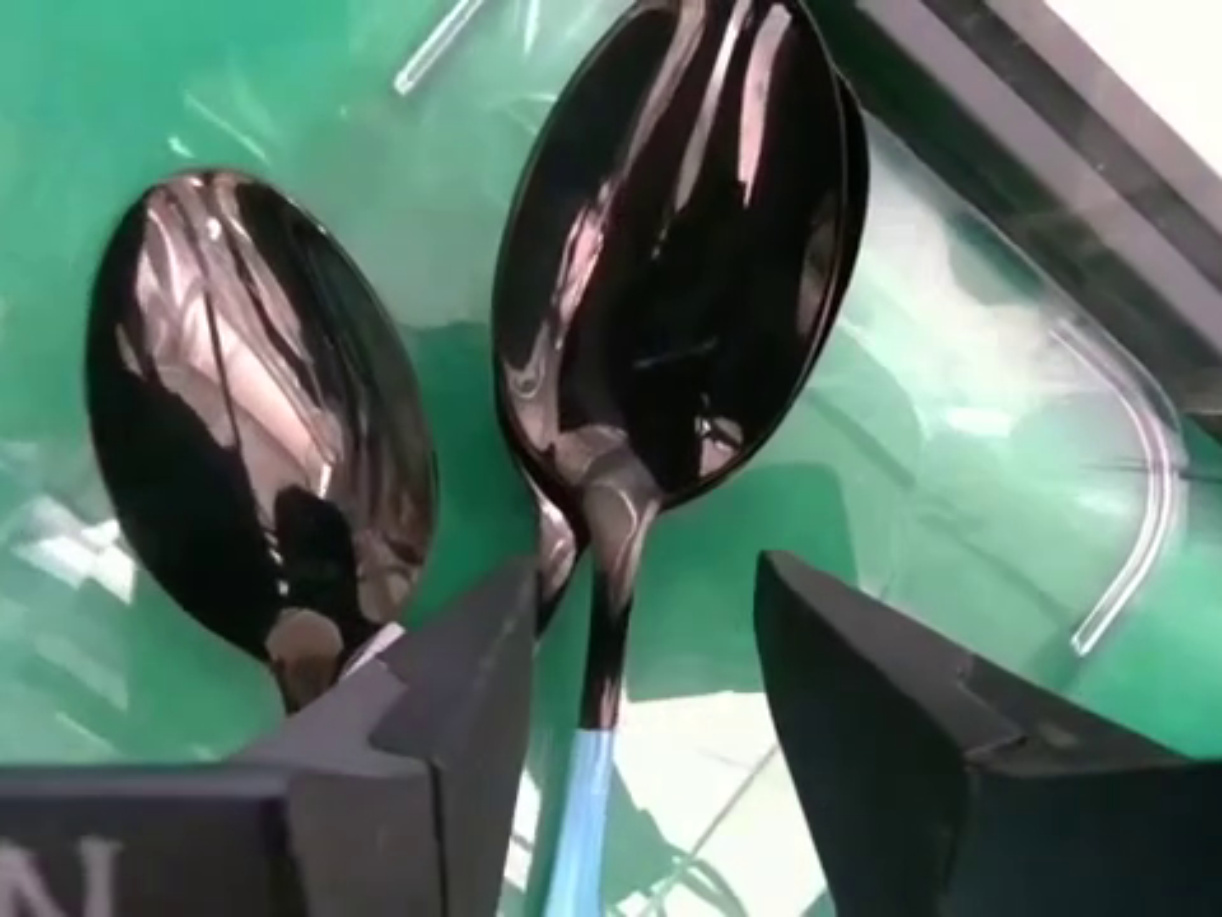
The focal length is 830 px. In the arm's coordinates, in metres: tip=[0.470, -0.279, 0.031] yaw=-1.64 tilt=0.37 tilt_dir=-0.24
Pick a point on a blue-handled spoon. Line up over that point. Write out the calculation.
Blue-handled spoon: at (673, 304)
Spot straight below the gripper: (645, 574)
Gap right in the picture: about -0.001 m
Gap up in the picture: about 0.037 m
Picture right, in the arm's axes = (cos(yaw), sin(yaw)) = (cos(-1.64), sin(-1.64)) = (-0.069, -0.998)
Picture up, in the arm's axes = (-sin(yaw), cos(yaw)) = (0.998, -0.069)
Move = gap right * picture right + gap up * picture up = -0.001 * (-0.069, -0.998) + 0.037 * (0.998, -0.069) = (0.037, -0.002) m
Target = tip + move = (0.470, -0.279) + (0.037, -0.002) = (0.507, -0.281) m
Distance to move = sqrt(0.037^2 + (-0.002)^2) = 0.037 m
Lined up already (within 0.02 m)? 0.037 >= 0.02, so no
